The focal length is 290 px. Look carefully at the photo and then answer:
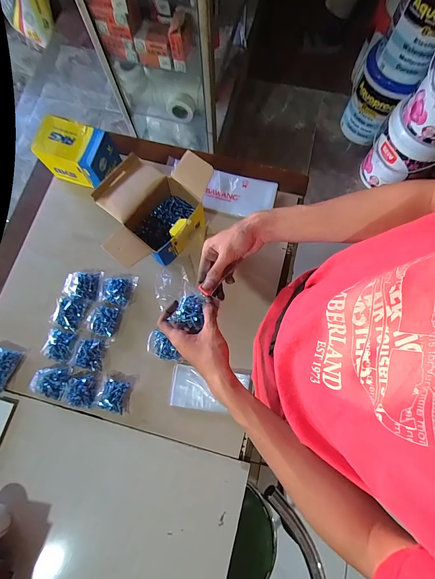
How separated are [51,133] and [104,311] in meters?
0.407

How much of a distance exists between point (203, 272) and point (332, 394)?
26.1cm

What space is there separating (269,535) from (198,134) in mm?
1468

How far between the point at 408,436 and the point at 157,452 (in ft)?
1.649

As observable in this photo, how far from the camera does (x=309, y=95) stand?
1667 millimetres

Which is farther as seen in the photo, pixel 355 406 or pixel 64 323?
pixel 64 323

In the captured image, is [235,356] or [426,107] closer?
[235,356]

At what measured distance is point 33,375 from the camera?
600 mm

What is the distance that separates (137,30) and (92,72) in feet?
3.769

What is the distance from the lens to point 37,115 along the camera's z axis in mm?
1700

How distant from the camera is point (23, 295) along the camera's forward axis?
659mm

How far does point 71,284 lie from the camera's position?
63.5cm

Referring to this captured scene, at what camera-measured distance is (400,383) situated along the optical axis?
0.222 meters

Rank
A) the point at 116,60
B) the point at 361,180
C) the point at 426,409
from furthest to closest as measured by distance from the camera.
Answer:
the point at 361,180 → the point at 116,60 → the point at 426,409

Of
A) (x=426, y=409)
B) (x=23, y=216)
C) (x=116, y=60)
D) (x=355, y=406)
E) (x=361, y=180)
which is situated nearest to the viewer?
(x=426, y=409)

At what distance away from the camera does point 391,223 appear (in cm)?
37.8

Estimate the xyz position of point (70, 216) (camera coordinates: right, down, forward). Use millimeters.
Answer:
(-352, -175, 693)

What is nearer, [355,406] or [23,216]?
[355,406]

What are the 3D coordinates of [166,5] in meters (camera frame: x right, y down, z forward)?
(-0.155, -0.870, 0.882)

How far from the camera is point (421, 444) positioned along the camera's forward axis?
0.620 ft

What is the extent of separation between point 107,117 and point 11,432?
177.2 cm

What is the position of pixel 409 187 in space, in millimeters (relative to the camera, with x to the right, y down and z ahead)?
(238, -126, 357)

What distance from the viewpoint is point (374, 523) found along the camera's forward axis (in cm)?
28.4
